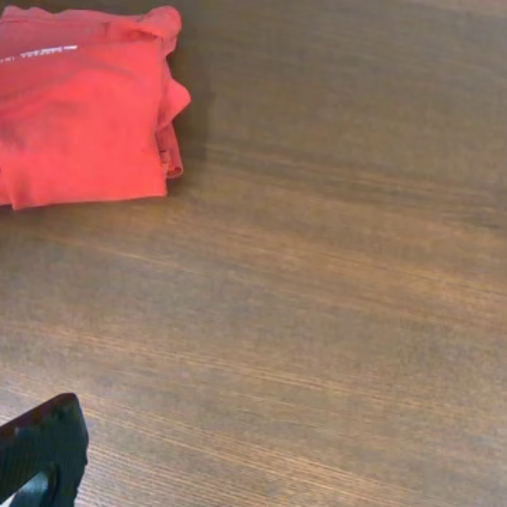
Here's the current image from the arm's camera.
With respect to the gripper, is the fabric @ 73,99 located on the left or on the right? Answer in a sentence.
Pretty sure it's left.
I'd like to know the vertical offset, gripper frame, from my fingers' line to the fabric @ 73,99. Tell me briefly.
A correction of 2.2 cm up.
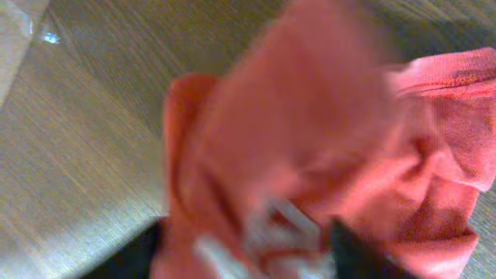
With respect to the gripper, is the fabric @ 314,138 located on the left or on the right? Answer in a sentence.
Pretty sure it's right.
